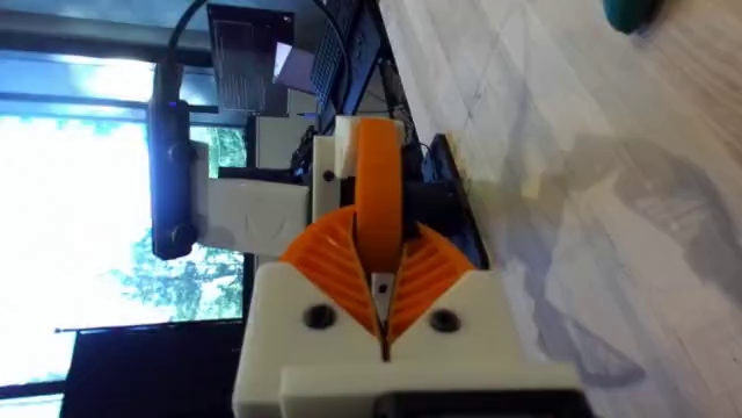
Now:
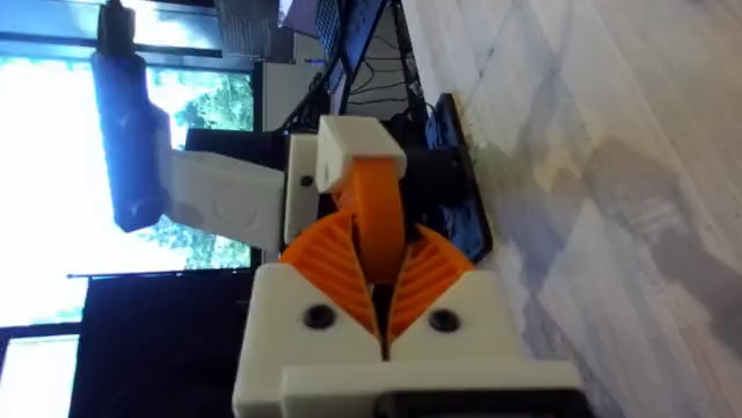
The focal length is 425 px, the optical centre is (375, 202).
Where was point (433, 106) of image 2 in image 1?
[427, 145]
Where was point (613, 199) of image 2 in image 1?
[591, 210]
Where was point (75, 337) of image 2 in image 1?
[56, 398]
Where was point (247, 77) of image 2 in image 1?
[238, 132]
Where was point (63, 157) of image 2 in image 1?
[54, 211]
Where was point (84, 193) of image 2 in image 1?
[73, 246]
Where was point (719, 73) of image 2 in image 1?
[663, 101]
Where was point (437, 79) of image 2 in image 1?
[431, 122]
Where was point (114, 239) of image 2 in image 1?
[102, 293]
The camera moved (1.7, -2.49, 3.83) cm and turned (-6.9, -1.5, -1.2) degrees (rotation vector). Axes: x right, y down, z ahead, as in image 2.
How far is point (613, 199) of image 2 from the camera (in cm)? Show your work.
Match in image 1: (591, 210)
Lens distortion: small
Without the rotation = (591, 210) rotated by (6.9, 1.5, 1.2) degrees = (607, 163)
Disparity in y = 163 - 199 = -36 px
Pixels from centre = 163 - 202 = -39 px
Depth = (focal length * move down - pixels from centre * move ahead) / disparity = (425 * (-2.49) - (-39) * 3.83) / (-36) = (-1058.25 - (-149.37)) / (-36) = -908.88 / (-36) = 25.2 cm
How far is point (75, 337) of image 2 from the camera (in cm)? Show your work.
Match in image 1: (56, 398)
Lens distortion: small
Without the rotation = (56, 398) rotated by (6.9, 1.5, 1.2) degrees = (83, 330)
Disparity in x = 83 - 75 = 8 px, too small to triangulate
Estimated depth ≈ 219.5 cm
